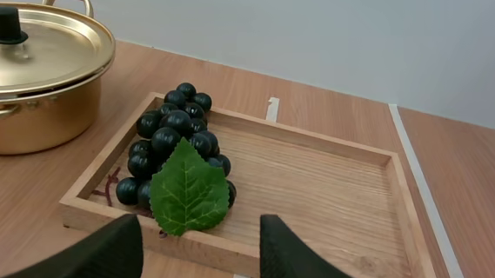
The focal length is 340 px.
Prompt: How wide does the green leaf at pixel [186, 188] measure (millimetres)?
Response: ~54 millimetres

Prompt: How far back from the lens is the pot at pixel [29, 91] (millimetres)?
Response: ~238 millimetres

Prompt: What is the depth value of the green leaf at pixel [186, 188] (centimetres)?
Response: ~22 centimetres

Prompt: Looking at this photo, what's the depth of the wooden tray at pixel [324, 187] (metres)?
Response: ~0.30 metres

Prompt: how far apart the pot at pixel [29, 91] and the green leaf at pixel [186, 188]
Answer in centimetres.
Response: ~13 centimetres

